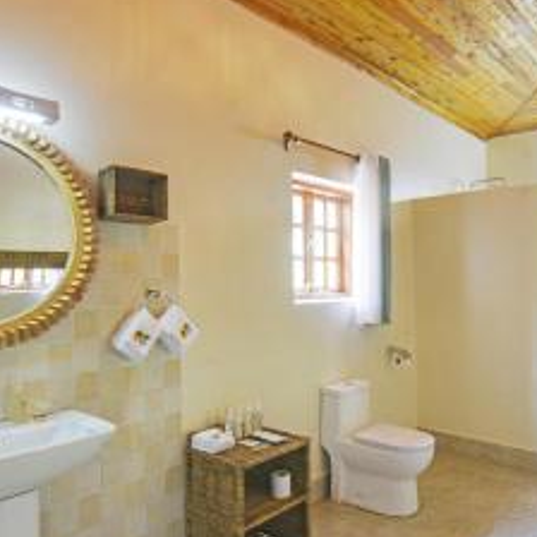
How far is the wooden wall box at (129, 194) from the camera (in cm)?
203.5
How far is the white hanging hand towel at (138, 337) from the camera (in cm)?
210.9
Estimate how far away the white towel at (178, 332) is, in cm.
226.6
